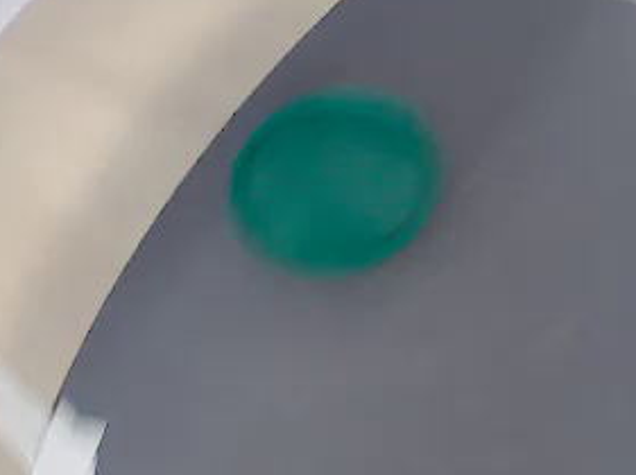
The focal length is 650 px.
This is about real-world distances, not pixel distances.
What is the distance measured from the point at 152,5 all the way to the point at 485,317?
0.286 meters

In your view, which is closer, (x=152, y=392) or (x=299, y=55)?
(x=152, y=392)

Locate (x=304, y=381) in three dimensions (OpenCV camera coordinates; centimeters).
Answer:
(-0.5, 5.3, 23.4)

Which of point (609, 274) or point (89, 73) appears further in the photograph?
point (89, 73)

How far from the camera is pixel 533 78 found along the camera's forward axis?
0.915 feet

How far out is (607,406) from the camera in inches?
8.32

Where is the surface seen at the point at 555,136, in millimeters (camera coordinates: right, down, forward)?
(101, -46, 263)

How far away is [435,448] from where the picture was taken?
0.707ft

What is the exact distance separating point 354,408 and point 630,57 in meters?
0.217

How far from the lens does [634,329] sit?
8.74 inches

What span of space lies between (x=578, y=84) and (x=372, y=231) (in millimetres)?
123

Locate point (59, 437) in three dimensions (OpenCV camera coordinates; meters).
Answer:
(-0.124, 0.080, 0.241)

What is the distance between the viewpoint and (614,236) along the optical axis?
0.239 meters

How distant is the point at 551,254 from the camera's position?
0.240 meters

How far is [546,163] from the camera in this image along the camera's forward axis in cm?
25.7

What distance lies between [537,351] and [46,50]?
14.78 inches

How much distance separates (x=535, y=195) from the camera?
0.825 feet

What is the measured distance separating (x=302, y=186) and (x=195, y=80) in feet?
0.321

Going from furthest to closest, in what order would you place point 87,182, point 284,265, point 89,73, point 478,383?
point 89,73
point 87,182
point 284,265
point 478,383

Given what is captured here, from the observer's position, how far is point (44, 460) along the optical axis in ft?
0.782

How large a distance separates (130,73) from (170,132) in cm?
6.5

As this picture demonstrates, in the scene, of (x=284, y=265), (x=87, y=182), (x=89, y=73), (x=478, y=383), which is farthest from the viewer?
(x=89, y=73)

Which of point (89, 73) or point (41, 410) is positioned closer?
point (41, 410)
